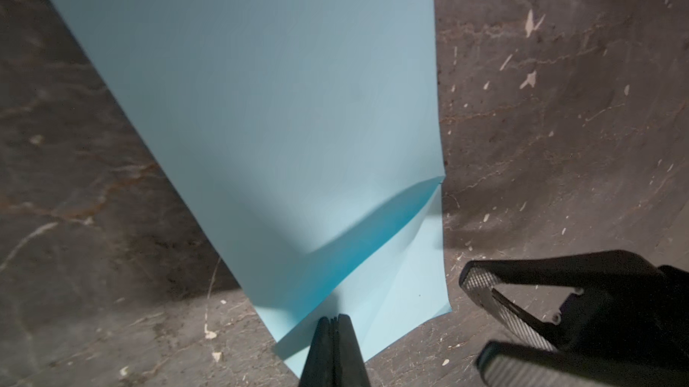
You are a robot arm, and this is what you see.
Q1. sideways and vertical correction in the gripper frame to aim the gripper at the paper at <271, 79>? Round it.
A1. left 2 centimeters, up 8 centimeters

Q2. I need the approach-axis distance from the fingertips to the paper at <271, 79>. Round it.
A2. 2 centimeters

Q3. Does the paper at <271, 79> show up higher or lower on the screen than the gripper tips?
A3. higher

